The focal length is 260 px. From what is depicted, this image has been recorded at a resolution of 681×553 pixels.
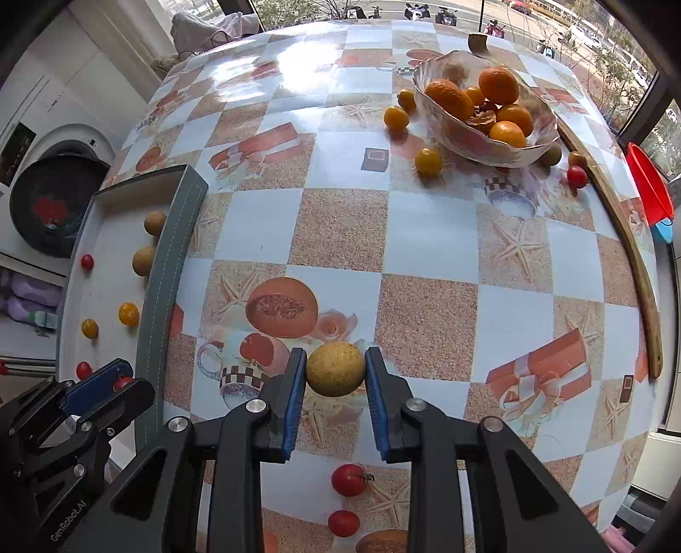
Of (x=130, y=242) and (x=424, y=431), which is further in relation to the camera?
(x=130, y=242)

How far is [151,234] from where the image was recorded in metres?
0.201

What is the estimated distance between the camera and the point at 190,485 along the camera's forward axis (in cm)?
5.0

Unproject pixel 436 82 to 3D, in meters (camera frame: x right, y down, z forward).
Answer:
(0.072, -0.146, 0.130)

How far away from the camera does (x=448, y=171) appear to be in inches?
6.90

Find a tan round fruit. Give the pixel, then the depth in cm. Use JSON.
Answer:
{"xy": [336, 369], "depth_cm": 10.6}

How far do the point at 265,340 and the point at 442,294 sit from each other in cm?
12.2

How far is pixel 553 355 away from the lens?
13.3cm

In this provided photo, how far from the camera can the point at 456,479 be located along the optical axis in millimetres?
47

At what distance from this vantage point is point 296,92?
227 millimetres

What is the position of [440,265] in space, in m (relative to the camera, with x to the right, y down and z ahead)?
(0.070, -0.017, 0.163)

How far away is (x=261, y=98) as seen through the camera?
0.770 ft

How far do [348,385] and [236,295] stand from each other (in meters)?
0.116

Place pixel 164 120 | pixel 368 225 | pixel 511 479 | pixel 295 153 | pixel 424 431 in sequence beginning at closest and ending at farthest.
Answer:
pixel 511 479, pixel 424 431, pixel 368 225, pixel 295 153, pixel 164 120

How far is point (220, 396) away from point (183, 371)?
0.041 meters

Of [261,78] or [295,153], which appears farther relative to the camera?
[261,78]

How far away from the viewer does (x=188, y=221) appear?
0.650 feet

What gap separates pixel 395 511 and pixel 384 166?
0.256m
